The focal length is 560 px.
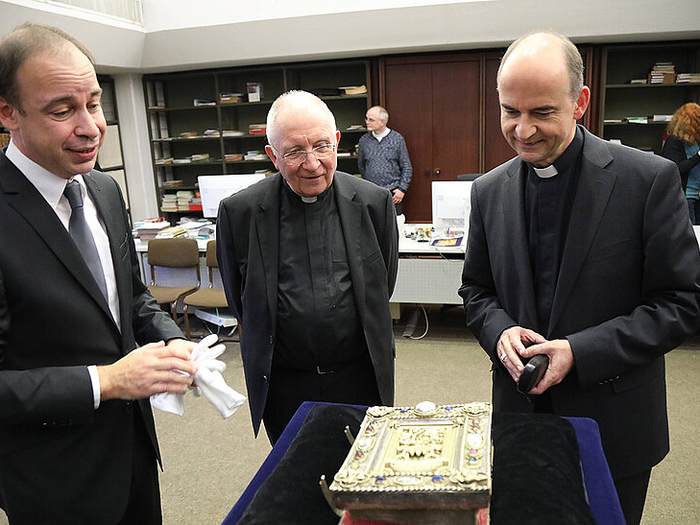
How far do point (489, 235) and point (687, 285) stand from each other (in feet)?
1.65

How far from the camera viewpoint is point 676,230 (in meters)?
1.33

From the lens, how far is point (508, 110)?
1393 millimetres

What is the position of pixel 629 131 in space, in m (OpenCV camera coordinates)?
(3.39, -1.59, 6.83)

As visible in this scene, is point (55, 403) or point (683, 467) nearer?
point (55, 403)

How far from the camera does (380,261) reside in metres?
1.93

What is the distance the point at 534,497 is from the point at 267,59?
6.45m

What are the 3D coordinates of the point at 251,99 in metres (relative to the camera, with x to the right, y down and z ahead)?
(-1.25, -2.06, 7.07)

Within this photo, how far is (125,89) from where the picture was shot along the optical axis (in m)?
7.24

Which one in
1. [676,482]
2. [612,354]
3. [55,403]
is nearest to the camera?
[55,403]

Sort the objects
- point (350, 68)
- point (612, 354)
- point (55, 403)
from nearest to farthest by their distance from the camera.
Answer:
point (55, 403)
point (612, 354)
point (350, 68)

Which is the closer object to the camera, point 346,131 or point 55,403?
point 55,403

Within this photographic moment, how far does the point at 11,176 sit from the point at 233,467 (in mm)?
2111

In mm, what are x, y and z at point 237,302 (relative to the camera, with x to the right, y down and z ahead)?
(-415, 149, 2067)

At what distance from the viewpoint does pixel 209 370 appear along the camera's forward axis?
117cm

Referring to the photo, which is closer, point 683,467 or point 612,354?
point 612,354

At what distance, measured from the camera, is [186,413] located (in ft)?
11.4

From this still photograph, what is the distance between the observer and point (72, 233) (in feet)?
4.06

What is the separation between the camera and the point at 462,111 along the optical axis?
22.1 feet

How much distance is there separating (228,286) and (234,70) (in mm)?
5767

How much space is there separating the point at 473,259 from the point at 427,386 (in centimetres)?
212

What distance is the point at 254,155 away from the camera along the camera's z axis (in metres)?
7.23

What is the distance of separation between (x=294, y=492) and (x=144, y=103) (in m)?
7.27
